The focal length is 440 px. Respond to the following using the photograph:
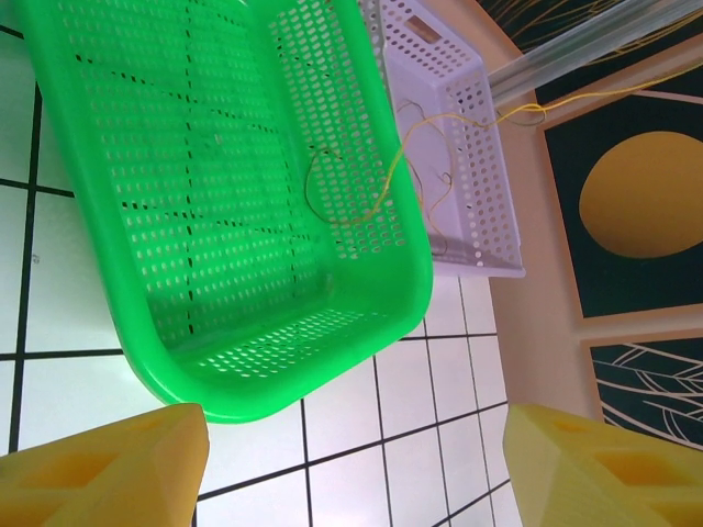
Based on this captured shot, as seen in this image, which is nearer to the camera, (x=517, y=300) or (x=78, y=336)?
(x=78, y=336)

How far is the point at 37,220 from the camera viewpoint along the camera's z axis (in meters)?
0.257

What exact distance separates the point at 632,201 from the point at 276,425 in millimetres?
574

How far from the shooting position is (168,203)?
31.7 cm

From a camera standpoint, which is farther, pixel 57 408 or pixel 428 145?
pixel 428 145

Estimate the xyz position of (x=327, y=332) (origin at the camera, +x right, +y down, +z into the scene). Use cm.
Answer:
(-1.6, 5.0, 33.0)

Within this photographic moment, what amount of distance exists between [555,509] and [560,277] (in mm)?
660

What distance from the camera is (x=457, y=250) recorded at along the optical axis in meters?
0.616

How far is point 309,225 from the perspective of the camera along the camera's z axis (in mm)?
416

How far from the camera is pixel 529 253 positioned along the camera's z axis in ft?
2.294

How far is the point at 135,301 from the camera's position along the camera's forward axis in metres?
0.195

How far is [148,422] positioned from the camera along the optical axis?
0.268 feet

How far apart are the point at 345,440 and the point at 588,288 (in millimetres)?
449

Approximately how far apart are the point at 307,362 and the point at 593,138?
608 mm

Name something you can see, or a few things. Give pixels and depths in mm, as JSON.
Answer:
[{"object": "green basket", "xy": [166, 221], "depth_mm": 312}]

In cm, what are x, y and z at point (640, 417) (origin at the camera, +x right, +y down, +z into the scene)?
(39.2, 20.4, 57.8)

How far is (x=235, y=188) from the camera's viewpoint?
36.2cm
